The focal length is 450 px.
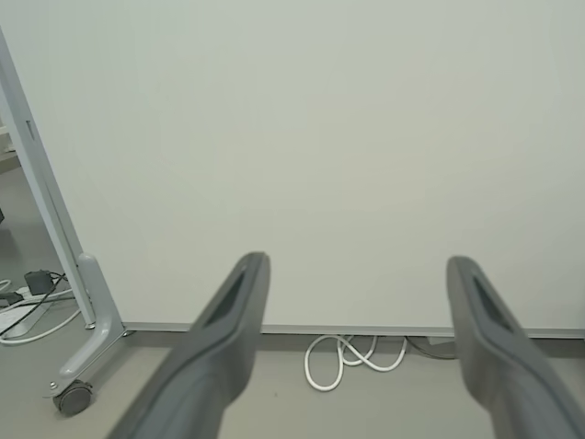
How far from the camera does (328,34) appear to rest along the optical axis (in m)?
0.654

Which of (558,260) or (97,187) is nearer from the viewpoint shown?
(558,260)

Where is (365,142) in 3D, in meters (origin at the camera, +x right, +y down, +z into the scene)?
(0.113, -0.120, 0.700)

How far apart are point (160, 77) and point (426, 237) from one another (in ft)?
1.631

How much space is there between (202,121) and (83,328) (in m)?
0.711

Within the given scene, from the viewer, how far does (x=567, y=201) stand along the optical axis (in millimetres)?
634

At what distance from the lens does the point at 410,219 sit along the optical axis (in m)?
0.726

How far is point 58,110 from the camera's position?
0.851 meters

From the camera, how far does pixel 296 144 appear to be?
29.00 inches

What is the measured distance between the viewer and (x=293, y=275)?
2.761 ft

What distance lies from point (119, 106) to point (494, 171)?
0.619m

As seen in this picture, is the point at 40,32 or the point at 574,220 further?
the point at 40,32

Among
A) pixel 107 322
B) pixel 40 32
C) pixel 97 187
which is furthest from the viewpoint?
pixel 107 322

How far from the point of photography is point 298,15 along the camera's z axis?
25.90 inches

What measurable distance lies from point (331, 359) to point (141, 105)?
22.63 inches

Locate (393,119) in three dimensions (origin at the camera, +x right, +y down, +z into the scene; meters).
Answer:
(0.150, -0.151, 0.672)

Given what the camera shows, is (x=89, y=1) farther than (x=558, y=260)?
Yes

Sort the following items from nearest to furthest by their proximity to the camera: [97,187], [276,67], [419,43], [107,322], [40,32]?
[419,43], [276,67], [40,32], [97,187], [107,322]

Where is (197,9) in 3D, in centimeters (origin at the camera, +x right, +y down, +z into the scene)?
(-13.7, -30.6, 70.1)

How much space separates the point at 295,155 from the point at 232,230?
0.635 ft

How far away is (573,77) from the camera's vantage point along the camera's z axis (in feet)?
1.871

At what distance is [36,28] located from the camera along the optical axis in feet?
2.615

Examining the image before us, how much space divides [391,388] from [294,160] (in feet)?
1.439
